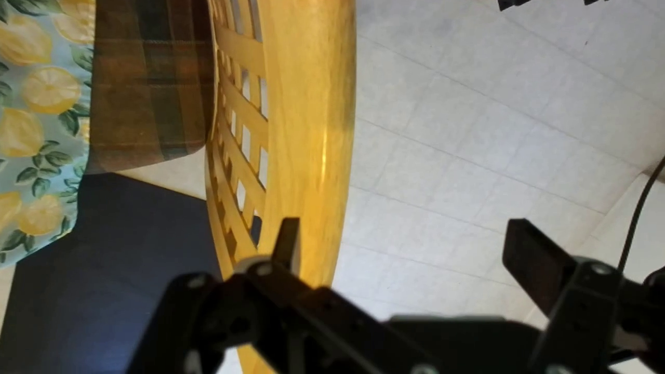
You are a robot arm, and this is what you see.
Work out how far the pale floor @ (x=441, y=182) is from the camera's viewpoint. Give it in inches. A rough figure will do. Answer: 55 inches
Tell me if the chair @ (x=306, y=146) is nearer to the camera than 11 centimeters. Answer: No
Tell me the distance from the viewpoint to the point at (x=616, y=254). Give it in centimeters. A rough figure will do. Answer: 172 centimeters
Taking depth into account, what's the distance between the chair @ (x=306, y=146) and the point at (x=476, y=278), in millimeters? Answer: 1607 millimeters
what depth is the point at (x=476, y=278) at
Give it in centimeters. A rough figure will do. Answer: 165 centimeters
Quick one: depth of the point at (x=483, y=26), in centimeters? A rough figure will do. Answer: 118 centimeters
